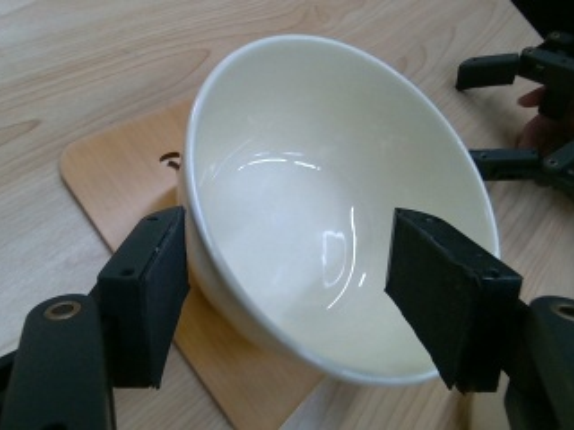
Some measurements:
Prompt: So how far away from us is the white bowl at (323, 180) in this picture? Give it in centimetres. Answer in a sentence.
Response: The distance between the camera and the white bowl at (323, 180) comes out to 18.5 cm.

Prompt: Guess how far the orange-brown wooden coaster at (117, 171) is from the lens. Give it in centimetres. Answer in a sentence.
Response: The camera is separated from the orange-brown wooden coaster at (117, 171) by 15.8 cm.

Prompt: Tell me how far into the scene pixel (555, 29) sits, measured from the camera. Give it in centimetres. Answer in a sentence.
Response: Pixel (555, 29) is at a depth of 47.6 cm.

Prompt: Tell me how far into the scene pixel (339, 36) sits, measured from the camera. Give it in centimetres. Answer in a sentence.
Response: The range from the camera to pixel (339, 36) is 27.4 cm.

